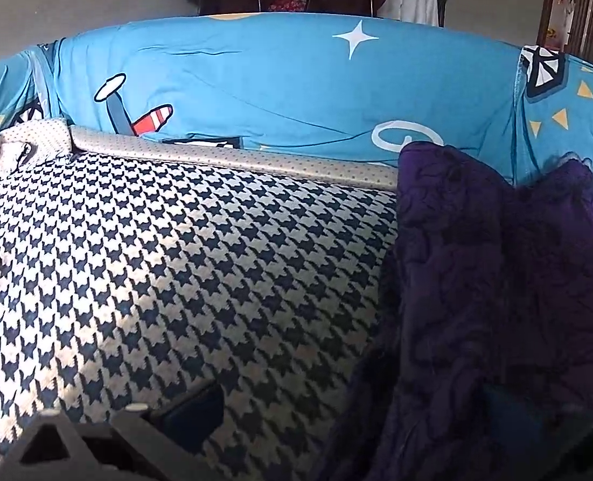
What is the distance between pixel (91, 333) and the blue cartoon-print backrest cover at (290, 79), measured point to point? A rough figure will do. 0.33 m
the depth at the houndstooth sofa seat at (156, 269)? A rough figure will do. 0.30 m
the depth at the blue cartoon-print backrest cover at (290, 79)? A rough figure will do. 0.43 m
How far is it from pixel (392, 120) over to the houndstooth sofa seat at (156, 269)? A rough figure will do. 0.28 m
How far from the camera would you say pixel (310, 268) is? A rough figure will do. 0.29 m
